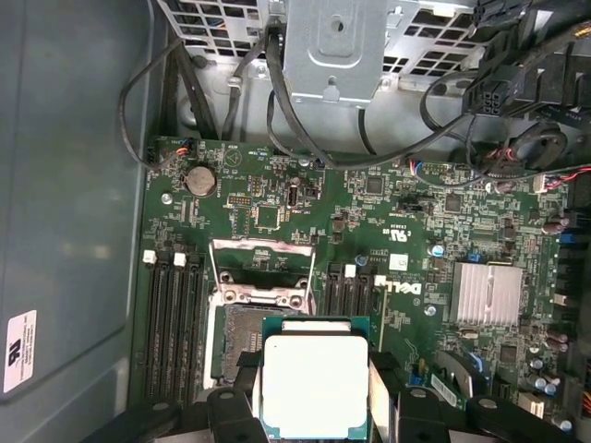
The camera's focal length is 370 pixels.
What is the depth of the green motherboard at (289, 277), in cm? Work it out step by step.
Physical size ~ 30.6 cm
Edges: (137, 271), (553, 289)
Size in pixels = sqrt((553 - 137)**2 + (289 - 271)**2) = 416 px
Distance from the camera = focal length * physical size / size in pixels = 370 * 30.6 / 416 = 27.2 cm
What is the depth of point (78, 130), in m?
0.180
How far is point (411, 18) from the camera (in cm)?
19.7
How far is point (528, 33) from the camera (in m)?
0.185
